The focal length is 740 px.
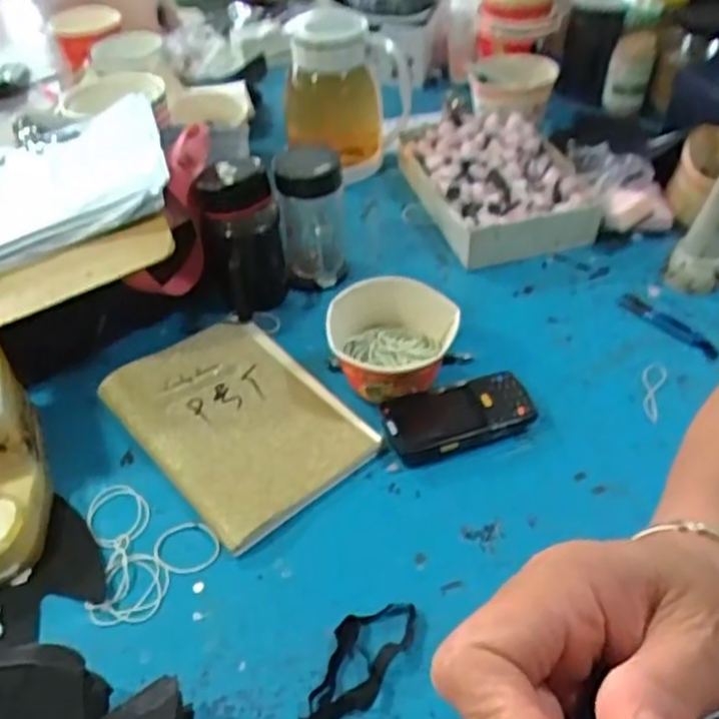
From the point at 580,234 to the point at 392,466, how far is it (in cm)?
44.5

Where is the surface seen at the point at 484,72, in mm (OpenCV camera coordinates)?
(197, -453, 1172)

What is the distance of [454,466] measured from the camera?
706 millimetres

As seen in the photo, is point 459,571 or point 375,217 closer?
point 459,571

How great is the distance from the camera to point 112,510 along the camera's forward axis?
2.246ft

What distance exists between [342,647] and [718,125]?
0.834 m

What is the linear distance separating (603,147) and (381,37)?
40.4 cm

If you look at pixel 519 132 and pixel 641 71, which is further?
pixel 641 71

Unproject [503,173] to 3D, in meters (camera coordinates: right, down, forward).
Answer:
(0.196, -0.254, 1.013)

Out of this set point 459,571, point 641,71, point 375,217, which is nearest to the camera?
point 459,571

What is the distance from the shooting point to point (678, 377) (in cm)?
79.1

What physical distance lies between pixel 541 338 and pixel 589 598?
66.8 centimetres

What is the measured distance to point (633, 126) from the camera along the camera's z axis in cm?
120.5

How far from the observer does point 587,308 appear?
2.884 ft

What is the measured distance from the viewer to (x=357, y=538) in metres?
0.661

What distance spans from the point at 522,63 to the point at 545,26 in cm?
9.8

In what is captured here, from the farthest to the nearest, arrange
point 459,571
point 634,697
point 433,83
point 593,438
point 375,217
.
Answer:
point 433,83, point 375,217, point 593,438, point 459,571, point 634,697

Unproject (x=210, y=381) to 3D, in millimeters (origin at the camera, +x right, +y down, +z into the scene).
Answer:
(-155, 22, 771)

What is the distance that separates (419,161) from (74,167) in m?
0.455

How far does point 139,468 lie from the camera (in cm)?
71.2

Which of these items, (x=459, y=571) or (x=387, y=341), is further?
(x=387, y=341)

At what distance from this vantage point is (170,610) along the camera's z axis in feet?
2.009

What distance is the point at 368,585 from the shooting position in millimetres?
624
